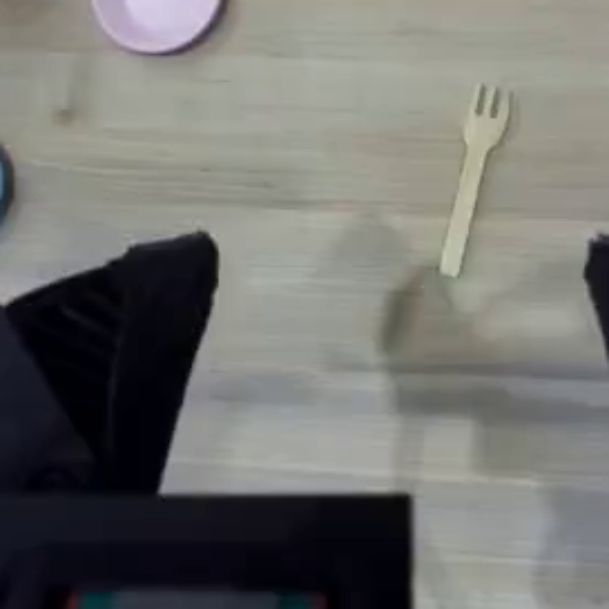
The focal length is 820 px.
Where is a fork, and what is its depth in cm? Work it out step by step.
Position in the image: (489, 110)
Endpoints: (443, 274), (496, 87)
Size in the image = sqrt((496 - 443)^2 + (274 - 87)^2) = 194 px
True size ≈ 11.1 cm
Depth = focal length * true size / size in the image = 820 * 11.1 / 194 = 46.9 cm
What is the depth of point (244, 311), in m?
0.467
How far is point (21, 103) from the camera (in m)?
0.494
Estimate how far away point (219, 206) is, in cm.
47.6
